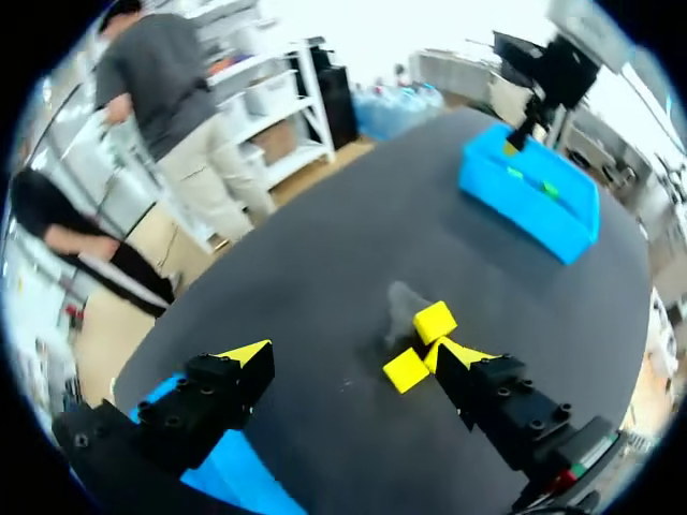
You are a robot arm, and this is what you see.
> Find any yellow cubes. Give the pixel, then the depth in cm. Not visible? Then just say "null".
(409, 371), 18 cm
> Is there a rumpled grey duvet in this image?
no
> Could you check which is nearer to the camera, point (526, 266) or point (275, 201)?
point (526, 266)
